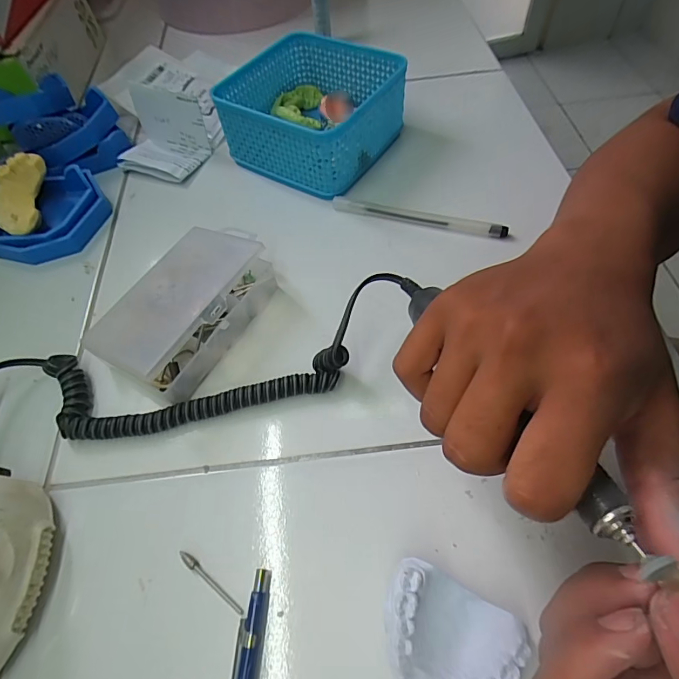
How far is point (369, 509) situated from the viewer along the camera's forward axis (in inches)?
9.33

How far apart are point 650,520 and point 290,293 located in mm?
247

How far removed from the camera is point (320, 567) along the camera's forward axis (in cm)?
22.2

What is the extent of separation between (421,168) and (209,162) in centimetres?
20.2

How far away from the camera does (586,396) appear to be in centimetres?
13.5

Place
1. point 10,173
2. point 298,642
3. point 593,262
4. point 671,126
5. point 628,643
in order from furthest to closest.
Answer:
point 10,173 > point 671,126 > point 298,642 > point 593,262 > point 628,643

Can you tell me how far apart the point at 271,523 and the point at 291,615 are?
0.04 metres

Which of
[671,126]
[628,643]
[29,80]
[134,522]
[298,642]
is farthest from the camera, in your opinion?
[29,80]

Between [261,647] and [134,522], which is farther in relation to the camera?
[134,522]

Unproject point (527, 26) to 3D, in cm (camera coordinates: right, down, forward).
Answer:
(79.2, -131.8, 178.0)

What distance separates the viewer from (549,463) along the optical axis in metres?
0.14

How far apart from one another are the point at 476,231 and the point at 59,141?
373 mm

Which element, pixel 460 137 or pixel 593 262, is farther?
pixel 460 137

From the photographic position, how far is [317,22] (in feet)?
1.58

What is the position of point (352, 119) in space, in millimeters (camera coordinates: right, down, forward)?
(10, -169, 325)

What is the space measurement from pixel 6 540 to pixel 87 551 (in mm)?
40

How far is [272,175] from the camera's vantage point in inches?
14.99

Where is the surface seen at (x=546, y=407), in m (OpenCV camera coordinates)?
(0.069, 0.023, 0.140)

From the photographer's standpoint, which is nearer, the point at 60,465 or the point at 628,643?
the point at 628,643

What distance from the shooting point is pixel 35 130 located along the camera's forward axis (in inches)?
14.57

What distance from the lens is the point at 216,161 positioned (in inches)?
16.00

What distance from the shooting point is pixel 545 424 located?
139 mm

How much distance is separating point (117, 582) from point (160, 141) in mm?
381
